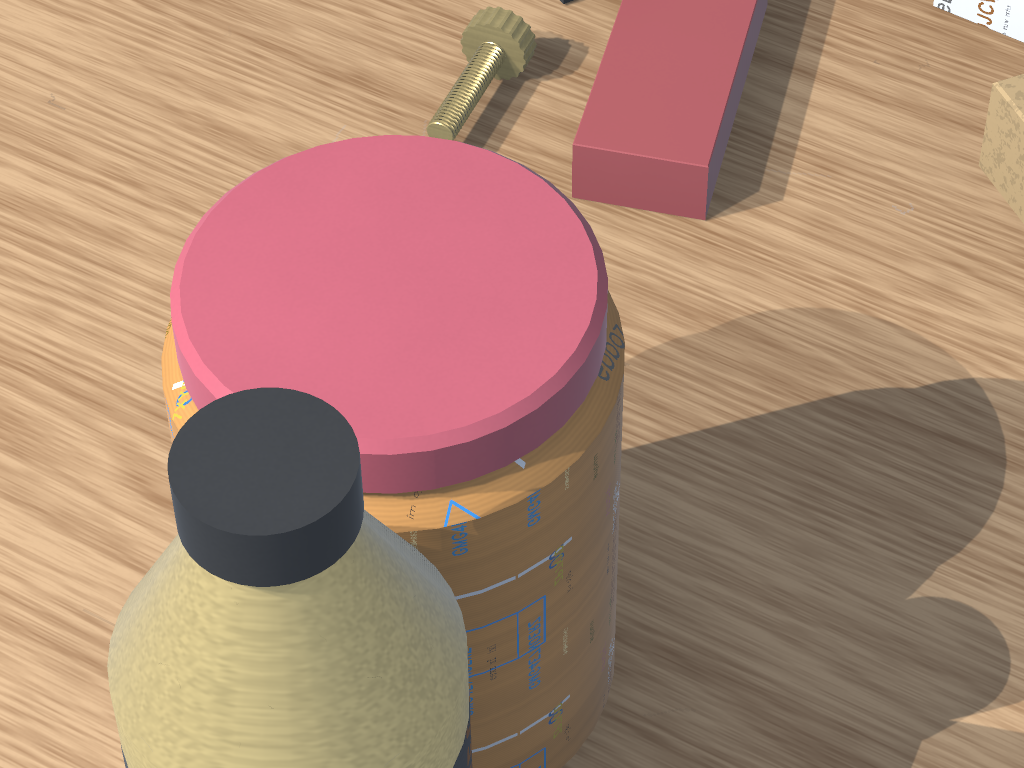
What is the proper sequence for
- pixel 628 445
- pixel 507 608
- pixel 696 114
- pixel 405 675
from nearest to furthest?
pixel 405 675, pixel 507 608, pixel 628 445, pixel 696 114

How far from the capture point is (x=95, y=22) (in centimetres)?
73.7

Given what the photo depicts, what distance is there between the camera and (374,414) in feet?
1.563

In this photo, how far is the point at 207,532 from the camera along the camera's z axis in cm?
40.7

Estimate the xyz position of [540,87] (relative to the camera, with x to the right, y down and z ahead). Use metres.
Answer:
(0.008, -0.080, 0.718)

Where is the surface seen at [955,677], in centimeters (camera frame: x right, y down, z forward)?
(9.9, 6.5, 59.0)

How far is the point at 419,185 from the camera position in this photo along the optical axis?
51.5 cm

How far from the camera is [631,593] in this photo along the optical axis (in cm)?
60.6

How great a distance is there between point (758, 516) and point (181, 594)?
0.222m

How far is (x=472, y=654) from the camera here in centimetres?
51.7

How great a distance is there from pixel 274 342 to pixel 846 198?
24.3 centimetres

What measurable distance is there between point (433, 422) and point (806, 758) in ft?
0.485

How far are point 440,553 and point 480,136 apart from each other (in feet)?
0.776

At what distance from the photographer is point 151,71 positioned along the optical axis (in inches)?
28.50

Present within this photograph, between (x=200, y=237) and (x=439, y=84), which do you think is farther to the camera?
(x=439, y=84)

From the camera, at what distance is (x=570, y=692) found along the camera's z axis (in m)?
0.550

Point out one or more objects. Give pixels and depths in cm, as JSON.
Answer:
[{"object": "jar", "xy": [440, 392], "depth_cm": 48.0}]

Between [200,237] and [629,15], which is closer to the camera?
[200,237]
